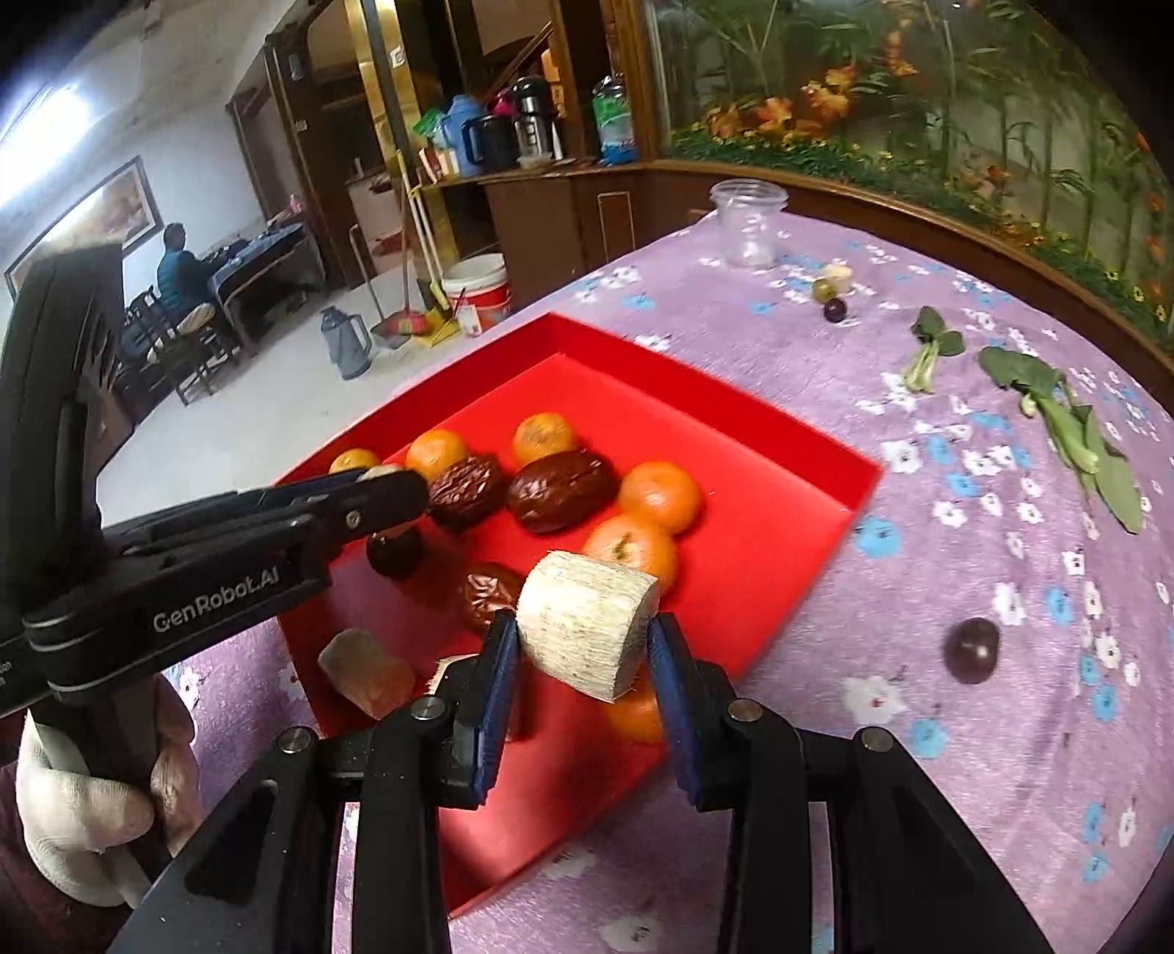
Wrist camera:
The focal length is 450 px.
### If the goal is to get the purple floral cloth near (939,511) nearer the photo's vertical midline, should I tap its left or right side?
right

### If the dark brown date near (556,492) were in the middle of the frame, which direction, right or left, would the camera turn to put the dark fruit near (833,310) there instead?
right

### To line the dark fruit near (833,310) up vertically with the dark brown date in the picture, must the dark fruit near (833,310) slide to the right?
no

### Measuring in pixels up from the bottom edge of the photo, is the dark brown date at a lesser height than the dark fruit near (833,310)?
yes

